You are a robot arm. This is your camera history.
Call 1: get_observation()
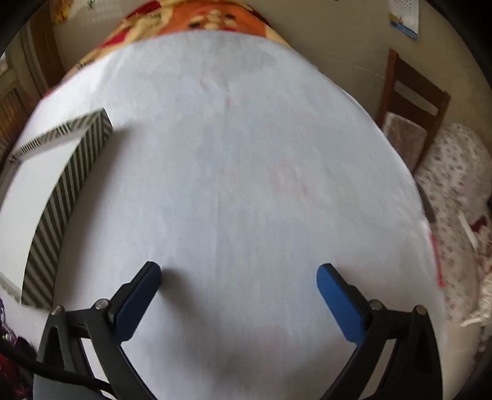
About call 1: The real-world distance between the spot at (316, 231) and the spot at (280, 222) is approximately 0.029 m.
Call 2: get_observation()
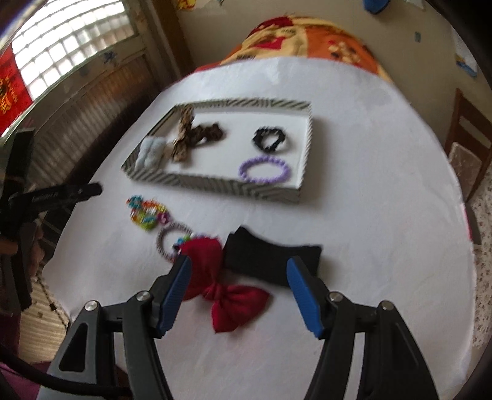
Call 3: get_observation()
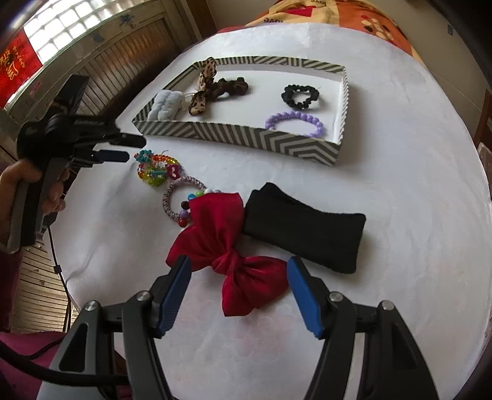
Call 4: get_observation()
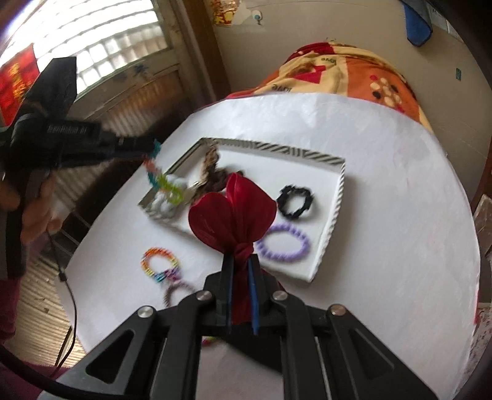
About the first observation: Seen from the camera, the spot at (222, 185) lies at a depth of 0.157 m.
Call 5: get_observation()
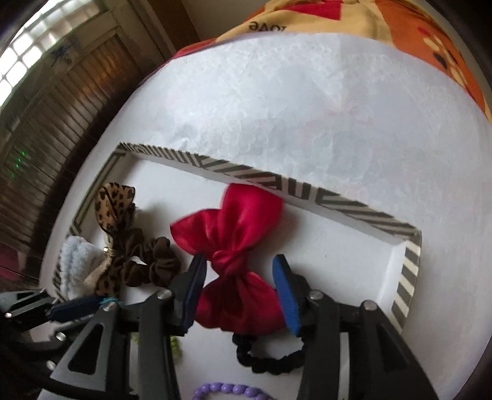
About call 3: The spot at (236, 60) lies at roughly 0.303 m from the camera.
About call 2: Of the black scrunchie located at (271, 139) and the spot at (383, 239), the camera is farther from the black scrunchie located at (271, 139).
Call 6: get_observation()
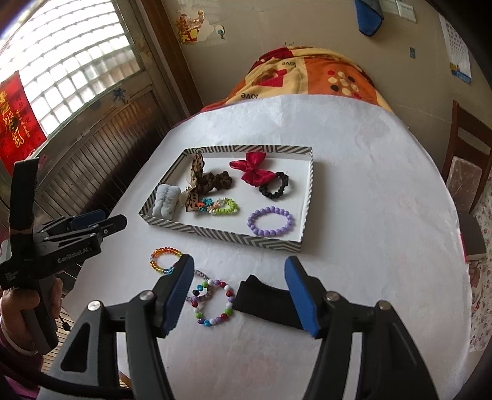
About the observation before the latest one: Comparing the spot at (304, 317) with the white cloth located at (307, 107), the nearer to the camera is the spot at (304, 317).
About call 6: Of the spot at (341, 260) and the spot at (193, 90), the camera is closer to the spot at (341, 260).
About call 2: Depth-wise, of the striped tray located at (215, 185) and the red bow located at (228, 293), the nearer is the red bow.
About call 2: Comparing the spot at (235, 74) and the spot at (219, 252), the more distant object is the spot at (235, 74).
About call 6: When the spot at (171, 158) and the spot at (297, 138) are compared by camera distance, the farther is the spot at (171, 158).
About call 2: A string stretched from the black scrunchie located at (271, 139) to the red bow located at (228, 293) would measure 0.259 m.
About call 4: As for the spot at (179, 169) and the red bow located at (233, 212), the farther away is the spot at (179, 169).
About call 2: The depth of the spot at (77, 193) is 0.165 m.
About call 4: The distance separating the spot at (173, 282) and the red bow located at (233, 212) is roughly 0.191 m.
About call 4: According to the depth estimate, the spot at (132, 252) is 0.305 m from the camera.
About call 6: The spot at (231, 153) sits 0.446 m from the camera.
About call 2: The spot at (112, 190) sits 0.338 m from the camera.
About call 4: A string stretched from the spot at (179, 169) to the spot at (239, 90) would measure 0.630 m.
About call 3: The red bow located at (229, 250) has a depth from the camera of 0.146 m.
